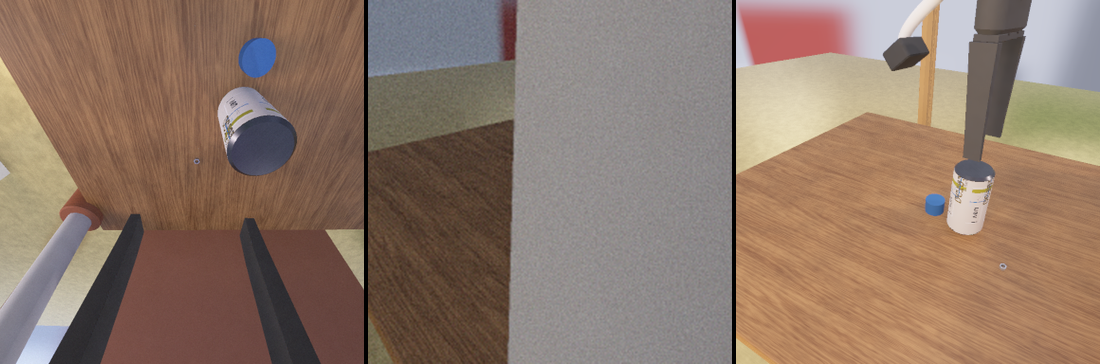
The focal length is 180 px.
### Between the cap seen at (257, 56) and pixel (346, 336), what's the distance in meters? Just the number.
0.66

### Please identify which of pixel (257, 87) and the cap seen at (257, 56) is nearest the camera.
cap seen at (257, 56)

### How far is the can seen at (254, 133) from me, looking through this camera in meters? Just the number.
0.16

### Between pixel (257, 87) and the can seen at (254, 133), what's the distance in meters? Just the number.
0.13

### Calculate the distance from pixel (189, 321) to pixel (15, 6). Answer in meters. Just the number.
0.67

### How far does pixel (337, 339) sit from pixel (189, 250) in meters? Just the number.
0.44

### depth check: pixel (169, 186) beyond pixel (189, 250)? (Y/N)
N.

